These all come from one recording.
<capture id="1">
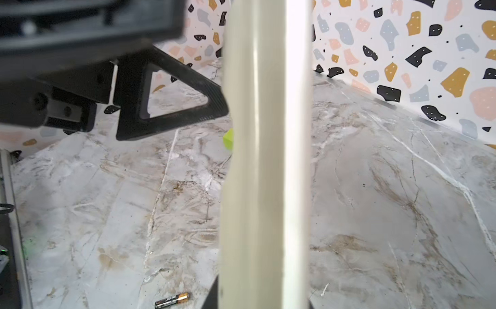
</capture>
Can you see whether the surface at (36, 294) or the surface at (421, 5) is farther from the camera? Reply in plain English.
Farther: the surface at (421, 5)

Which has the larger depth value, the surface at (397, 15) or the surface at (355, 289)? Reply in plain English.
The surface at (397, 15) is further away.

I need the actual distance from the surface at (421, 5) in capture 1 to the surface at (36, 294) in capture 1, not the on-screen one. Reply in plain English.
roughly 78.0 centimetres

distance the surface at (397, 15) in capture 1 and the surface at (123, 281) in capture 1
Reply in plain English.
66.2 centimetres

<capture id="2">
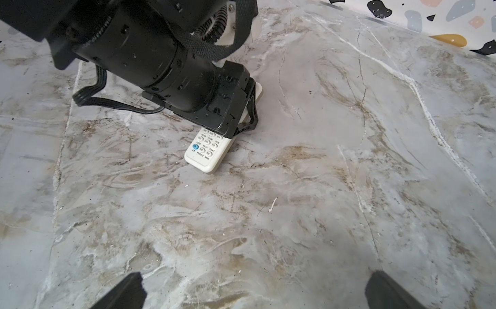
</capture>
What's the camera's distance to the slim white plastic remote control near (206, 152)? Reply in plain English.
28.0 centimetres or so.

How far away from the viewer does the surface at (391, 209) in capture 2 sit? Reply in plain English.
Close to 26.1 centimetres.

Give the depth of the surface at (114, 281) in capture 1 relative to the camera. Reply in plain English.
The depth is 34.5 centimetres.

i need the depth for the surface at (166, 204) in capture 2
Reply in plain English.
Looks like 28.5 centimetres.

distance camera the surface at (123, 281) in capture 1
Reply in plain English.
It's about 34.4 centimetres away.

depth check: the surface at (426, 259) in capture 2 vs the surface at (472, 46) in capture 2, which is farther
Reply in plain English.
That's the surface at (472, 46) in capture 2.

